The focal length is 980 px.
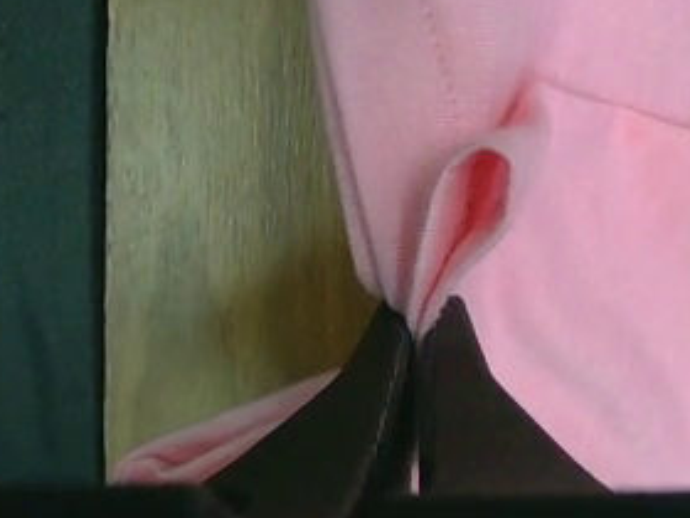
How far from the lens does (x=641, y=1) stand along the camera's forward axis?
20.0 cm

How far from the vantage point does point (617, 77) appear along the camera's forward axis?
20.6 cm

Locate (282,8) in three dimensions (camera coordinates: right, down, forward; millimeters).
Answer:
(-13, -52, 200)

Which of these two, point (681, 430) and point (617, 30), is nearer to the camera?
point (617, 30)

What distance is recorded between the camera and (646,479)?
9.33 inches

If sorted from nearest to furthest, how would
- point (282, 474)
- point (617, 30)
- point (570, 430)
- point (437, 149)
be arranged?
point (282, 474) → point (437, 149) → point (617, 30) → point (570, 430)

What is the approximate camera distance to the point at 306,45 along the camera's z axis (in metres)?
0.203

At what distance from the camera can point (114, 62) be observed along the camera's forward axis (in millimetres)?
205

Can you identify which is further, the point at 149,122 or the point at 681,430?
the point at 681,430

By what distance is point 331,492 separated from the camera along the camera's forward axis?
0.080 metres

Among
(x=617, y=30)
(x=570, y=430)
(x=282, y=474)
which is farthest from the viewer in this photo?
(x=570, y=430)

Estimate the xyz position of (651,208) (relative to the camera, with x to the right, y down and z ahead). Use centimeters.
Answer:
(7.0, -1.1, 21.5)

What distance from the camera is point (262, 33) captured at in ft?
0.664

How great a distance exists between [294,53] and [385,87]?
0.226ft

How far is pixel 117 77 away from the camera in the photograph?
8.10 inches

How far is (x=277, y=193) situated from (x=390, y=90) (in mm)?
78

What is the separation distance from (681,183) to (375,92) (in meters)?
0.104

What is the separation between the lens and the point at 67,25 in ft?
0.663

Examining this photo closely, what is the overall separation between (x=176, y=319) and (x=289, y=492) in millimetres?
147

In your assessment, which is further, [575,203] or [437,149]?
[575,203]

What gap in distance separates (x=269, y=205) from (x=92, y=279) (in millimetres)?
42

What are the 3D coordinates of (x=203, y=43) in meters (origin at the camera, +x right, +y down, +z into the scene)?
(-0.029, -0.045, 0.203)

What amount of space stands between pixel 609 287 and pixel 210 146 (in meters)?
0.095
